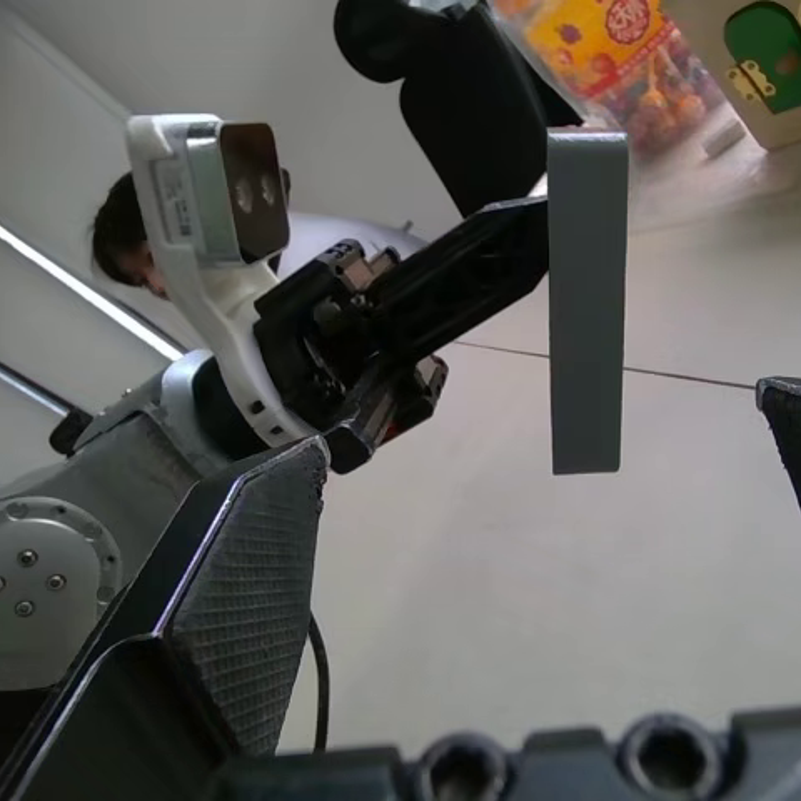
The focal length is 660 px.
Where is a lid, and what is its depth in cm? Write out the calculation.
Pixel: (588, 299)
Edge pixels: (549, 301), (624, 301)
Size in pixels = 624 − 549 = 75 px
Actual size ≈ 1.5 cm
Distance = focal length × actual size / size in pixels = 660 × 1.5 / 75 = 13.2 cm
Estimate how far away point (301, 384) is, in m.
0.195
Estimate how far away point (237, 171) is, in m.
0.188
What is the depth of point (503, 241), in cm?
18.6
